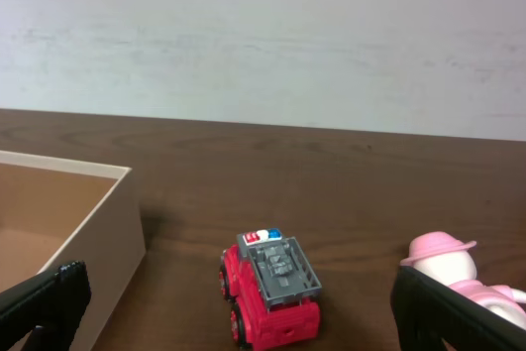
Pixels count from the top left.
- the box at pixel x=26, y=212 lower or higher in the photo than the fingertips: higher
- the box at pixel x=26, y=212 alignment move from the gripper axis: left by 8.7in / down by 4.2in
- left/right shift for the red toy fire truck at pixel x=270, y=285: right by 0.9in
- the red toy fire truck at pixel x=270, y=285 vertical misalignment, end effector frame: down by 3.6in
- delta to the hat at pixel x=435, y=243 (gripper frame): right by 7.0in / down by 4.2in / forward by 6.5in
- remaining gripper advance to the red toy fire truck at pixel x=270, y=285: 3.8in
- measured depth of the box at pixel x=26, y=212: 13.2in
